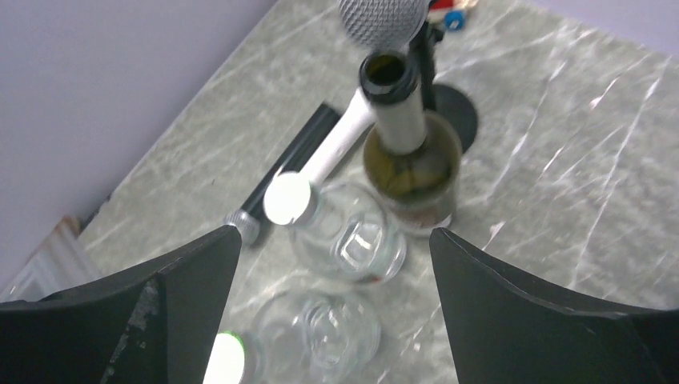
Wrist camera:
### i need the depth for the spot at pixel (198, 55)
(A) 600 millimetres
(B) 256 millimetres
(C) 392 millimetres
(A) 600 millimetres

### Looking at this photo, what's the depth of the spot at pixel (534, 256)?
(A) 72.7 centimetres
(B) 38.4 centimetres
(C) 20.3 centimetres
(B) 38.4 centimetres

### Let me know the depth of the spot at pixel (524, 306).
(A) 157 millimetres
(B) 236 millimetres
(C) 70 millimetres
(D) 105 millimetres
(C) 70 millimetres

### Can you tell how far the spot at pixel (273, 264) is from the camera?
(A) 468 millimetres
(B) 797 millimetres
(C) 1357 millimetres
(A) 468 millimetres

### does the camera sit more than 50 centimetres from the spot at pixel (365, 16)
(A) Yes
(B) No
(B) No

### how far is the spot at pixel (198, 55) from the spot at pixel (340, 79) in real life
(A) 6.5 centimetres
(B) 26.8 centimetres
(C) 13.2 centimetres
(B) 26.8 centimetres

